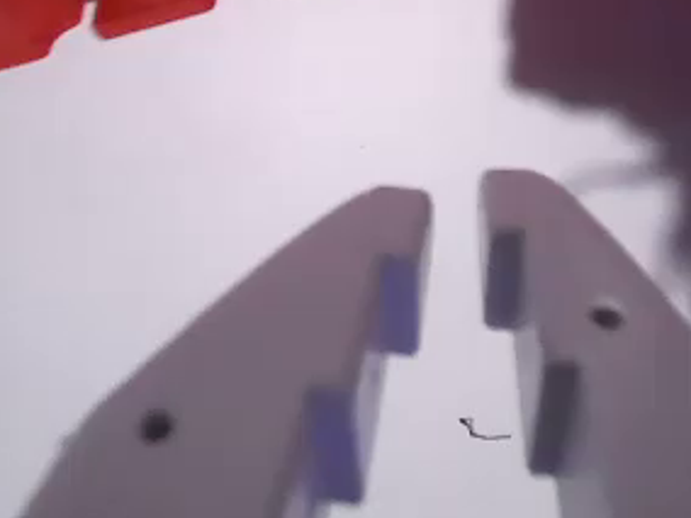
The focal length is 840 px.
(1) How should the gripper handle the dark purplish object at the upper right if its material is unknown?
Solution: Approach it slowly and close the jaws gently, so it isn't crushed or knocked away.
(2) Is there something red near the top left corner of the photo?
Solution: Yes, there is something red near the top left corner.
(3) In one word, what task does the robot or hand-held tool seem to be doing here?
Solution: Grasping
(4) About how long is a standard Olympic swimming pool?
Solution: A standard Olympic swimming pool is 50 metres long.
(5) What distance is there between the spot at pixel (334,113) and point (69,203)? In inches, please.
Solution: 2.7
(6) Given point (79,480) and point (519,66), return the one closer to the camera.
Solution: point (79,480)
